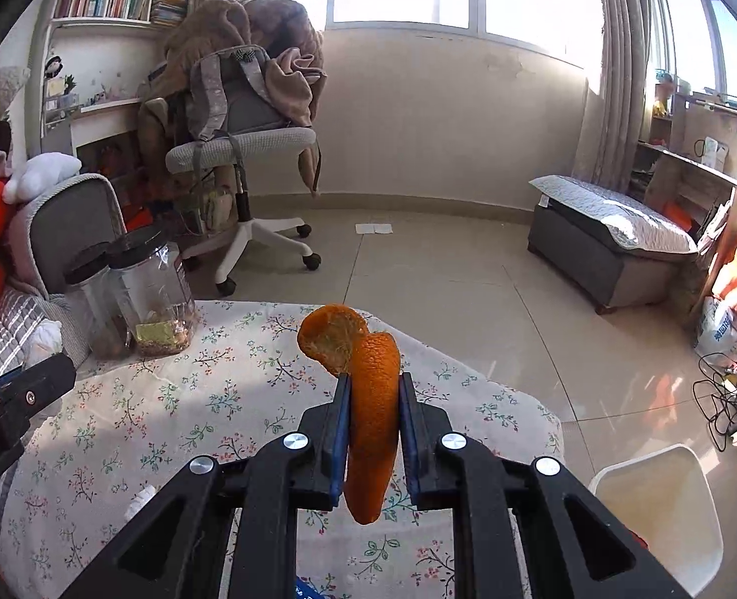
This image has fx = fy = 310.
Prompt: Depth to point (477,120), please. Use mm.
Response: 1361mm.

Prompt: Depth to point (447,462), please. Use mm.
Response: 70mm.

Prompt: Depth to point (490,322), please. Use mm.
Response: 856mm.

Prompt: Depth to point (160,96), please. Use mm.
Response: 674mm.

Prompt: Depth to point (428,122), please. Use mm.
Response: 1405mm.

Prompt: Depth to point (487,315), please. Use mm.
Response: 881mm.

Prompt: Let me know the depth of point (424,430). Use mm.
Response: 82mm.

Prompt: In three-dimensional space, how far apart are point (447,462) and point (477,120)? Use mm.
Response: 1718mm.

